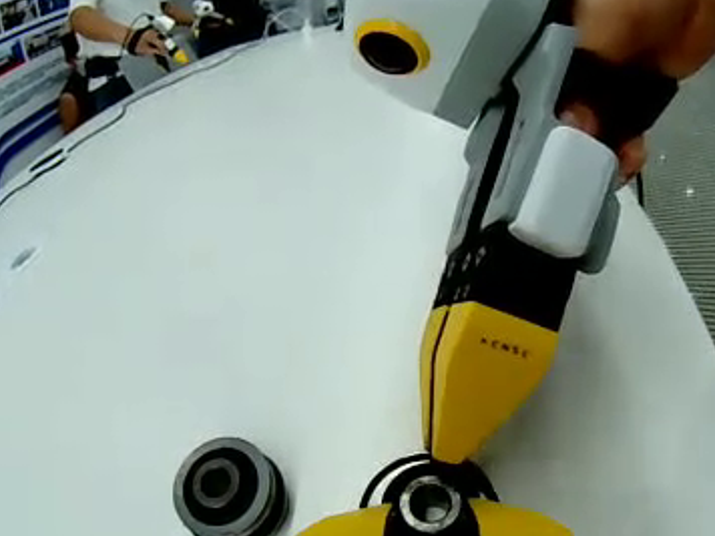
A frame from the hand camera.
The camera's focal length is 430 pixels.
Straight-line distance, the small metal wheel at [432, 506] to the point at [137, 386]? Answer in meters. Around 0.167 m.
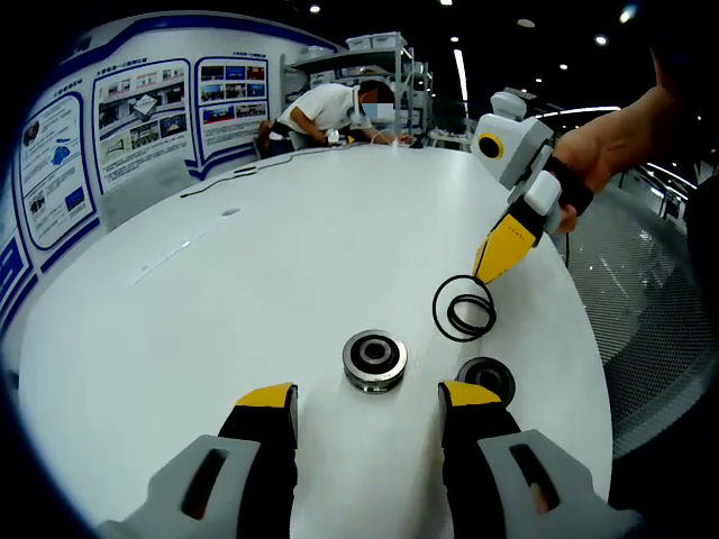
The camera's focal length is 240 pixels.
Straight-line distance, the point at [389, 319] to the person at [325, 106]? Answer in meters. Around 1.532 m.
